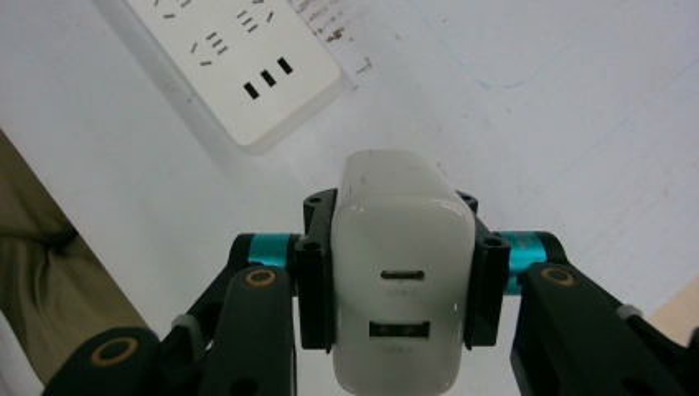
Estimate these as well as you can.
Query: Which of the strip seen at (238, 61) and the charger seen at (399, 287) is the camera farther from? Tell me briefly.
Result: Probably the strip.
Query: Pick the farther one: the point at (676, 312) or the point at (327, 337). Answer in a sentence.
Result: It would be the point at (676, 312).
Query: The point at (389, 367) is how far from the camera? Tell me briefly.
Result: Roughly 3 inches.
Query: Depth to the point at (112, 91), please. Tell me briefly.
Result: Close to 10 inches.
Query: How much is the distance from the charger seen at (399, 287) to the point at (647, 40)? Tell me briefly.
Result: Around 13 inches, point to point.
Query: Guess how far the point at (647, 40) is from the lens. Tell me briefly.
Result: 11 inches or so.
